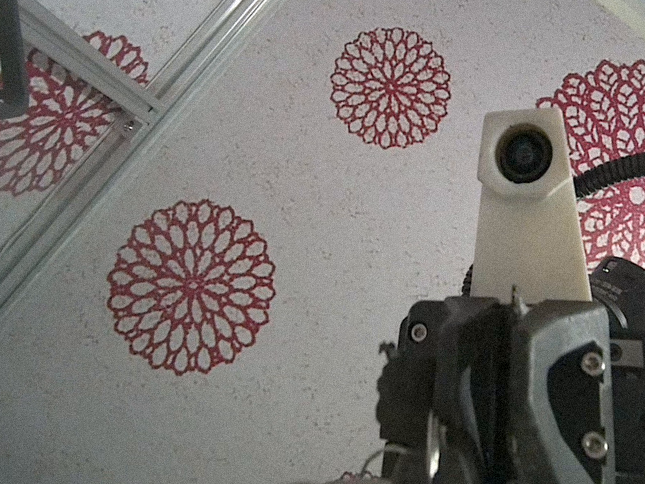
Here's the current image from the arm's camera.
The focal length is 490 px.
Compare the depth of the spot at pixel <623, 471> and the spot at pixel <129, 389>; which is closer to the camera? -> Should be the spot at pixel <623, 471>.
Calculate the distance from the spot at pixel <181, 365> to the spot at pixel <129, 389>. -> approx 6.5 centimetres
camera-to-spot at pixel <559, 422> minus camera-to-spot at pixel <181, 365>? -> Close to -54.7 centimetres.
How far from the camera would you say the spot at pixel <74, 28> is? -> Estimated at 53.2 centimetres.
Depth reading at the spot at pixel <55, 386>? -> Maybe 70.3 centimetres.
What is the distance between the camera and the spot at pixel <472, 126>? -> 65.5 centimetres, roughly.
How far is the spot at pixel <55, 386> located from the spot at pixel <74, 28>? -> Close to 41.0 centimetres.
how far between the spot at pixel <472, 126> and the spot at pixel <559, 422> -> Straight line: 57.2 centimetres.
